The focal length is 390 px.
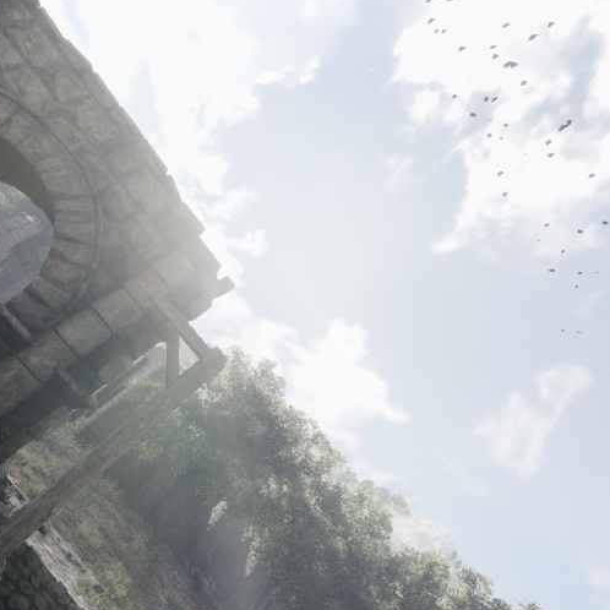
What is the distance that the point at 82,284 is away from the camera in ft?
22.9

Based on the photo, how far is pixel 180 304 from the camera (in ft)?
25.8

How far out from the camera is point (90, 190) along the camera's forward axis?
7221 mm

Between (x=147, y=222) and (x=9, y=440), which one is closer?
(x=9, y=440)

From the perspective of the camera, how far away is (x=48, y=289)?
22.2 feet

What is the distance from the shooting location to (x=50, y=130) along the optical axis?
23.0ft

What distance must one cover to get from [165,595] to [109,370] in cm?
1177

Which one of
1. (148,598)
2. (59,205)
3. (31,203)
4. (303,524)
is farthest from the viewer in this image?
(31,203)

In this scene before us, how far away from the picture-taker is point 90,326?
674cm

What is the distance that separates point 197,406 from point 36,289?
12213 millimetres

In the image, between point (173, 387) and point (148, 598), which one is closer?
point (173, 387)

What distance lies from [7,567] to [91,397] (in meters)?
2.81

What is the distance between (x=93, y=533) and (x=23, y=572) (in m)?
5.98

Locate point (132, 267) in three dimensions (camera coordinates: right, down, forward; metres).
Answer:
(-3.27, -0.70, 7.50)

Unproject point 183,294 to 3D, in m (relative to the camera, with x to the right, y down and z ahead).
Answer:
(-2.45, -0.20, 7.90)

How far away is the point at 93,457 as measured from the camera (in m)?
5.12

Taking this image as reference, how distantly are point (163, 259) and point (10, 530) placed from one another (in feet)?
15.5

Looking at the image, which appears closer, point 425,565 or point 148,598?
point 148,598

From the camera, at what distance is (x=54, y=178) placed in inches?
276

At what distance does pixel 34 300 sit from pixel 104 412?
675 inches

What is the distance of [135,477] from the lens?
22424 mm

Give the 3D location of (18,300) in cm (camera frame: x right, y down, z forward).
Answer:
(-471, -6, 655)

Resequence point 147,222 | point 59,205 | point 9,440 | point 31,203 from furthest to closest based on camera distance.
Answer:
point 31,203 → point 147,222 → point 59,205 → point 9,440
